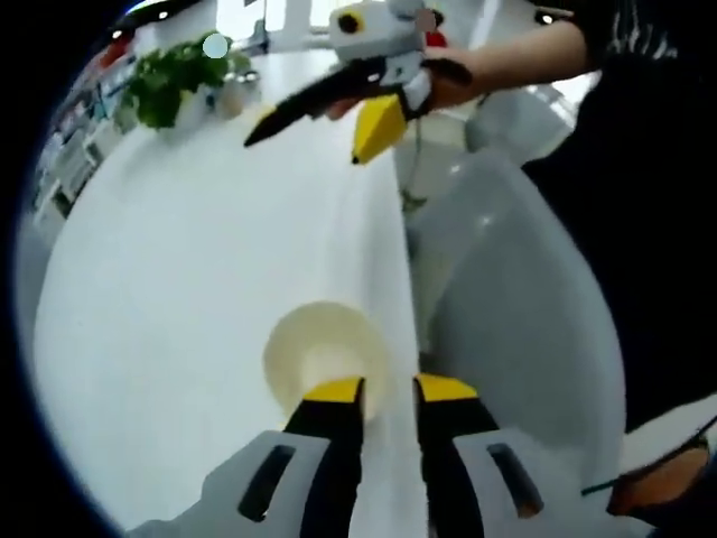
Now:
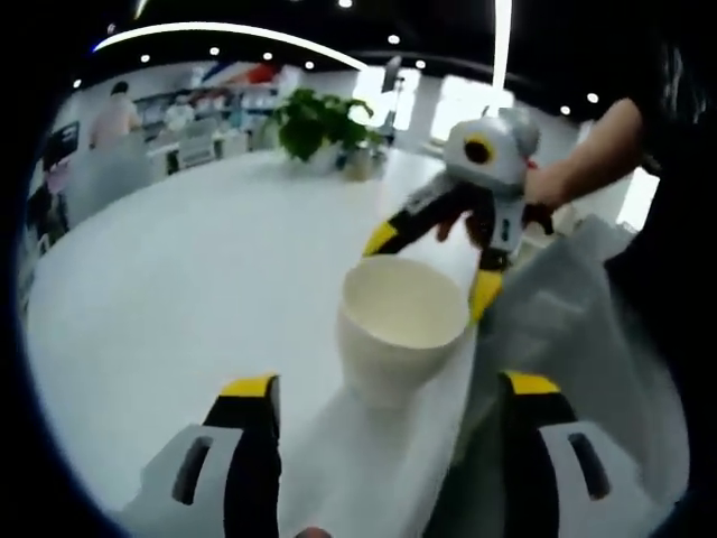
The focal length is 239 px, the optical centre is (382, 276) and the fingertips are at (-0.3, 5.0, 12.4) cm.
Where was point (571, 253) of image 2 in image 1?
[494, 173]
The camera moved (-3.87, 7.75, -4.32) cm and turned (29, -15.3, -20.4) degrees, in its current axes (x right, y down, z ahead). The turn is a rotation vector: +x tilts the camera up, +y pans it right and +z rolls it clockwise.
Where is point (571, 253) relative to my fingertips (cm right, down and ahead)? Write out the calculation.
Same point in image 1: (494, 173)
Lens distortion: large, but it has little effect on this depth
Without the rotation = (494, 173) rotated by (-29, 15.3, 20.4) degrees = (590, 355)
Shift in y = 355 - 253 = 102 px
Pixels from centre = 355 - 276 = 79 px
Depth = (focal length * move down - pixels from centre * move ahead) / shift = (239 * 7.75 - 79 * (-4.32)) / 102 = (1852.25 - (-341.28)) / 102 = 2193.53 / 102 = 21.5 cm
Right of the camera: about 22.3 cm
Down from the camera: about -2.6 cm
Offset = (right, down, depth) - fingertips = (22.3, -2.6, 21.5) - (-0.3, 5.0, 12.4) = (22.6, -7.6, 9.1) cm
Between the fingers? no
